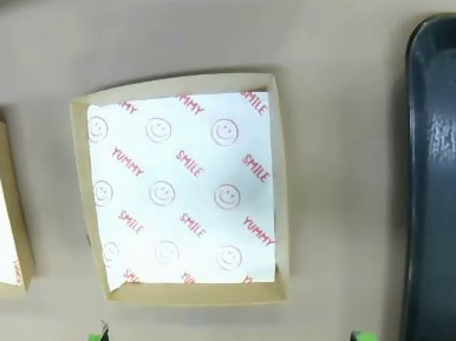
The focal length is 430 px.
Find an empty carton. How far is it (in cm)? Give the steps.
Position in the image: (187, 185)
Endpoints: (172, 78), (195, 304)
Span in pixels = √((195 - 172)² + (304 - 78)²) = 227 px
True span ≈ 15.6 cm
Depth = focal length · true span / span in pixels = 430 · 15.6 / 227 = 29.6 cm
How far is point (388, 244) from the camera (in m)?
0.279
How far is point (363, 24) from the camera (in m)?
0.236
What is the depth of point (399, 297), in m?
0.290
